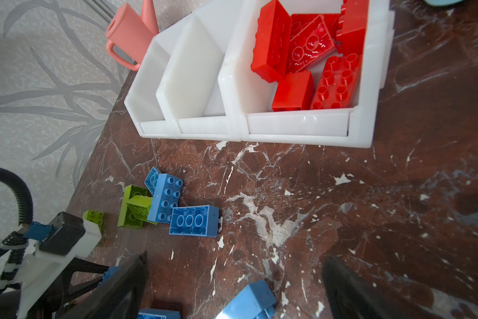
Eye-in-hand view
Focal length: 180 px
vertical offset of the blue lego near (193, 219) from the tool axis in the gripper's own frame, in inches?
The TCP, moving up or down in the gripper's frame to center on the blue lego near (193, 219), needs to go 2.8 inches down.

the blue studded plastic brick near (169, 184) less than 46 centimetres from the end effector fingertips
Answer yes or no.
yes

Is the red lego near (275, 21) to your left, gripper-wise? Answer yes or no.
no

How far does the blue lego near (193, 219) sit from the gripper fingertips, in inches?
The blue lego near (193, 219) lies roughly 5.2 inches from the fingertips.

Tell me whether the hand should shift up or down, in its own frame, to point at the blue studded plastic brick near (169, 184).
For pointing at the blue studded plastic brick near (169, 184), the required vertical shift in gripper coordinates is down.

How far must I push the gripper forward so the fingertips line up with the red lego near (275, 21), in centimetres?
The approach-axis offset between the TCP and the red lego near (275, 21) is 15.1 centimetres.

